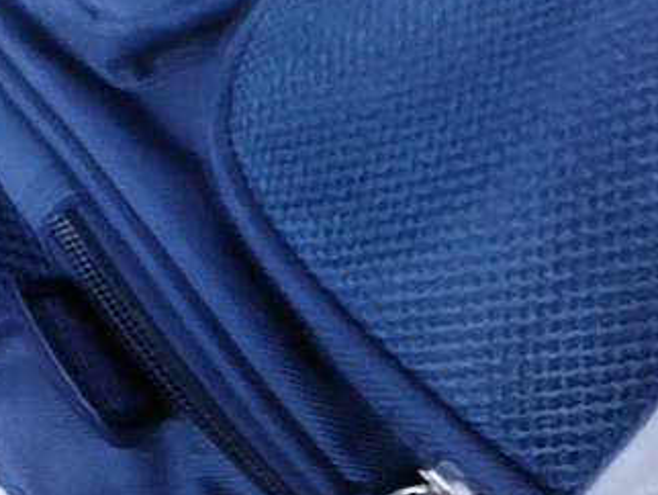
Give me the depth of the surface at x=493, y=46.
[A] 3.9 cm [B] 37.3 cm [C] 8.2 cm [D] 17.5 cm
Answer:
C
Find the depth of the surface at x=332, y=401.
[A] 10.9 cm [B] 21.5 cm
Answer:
A
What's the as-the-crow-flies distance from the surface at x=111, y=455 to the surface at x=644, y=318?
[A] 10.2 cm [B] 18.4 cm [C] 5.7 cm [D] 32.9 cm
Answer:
A
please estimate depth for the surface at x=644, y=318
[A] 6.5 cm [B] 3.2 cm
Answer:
A
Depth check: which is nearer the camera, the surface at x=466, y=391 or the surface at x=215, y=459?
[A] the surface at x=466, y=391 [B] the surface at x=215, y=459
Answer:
A
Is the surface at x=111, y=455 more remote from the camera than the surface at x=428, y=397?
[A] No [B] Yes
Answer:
B
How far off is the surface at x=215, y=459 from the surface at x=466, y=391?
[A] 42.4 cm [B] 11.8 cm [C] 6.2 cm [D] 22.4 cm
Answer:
C
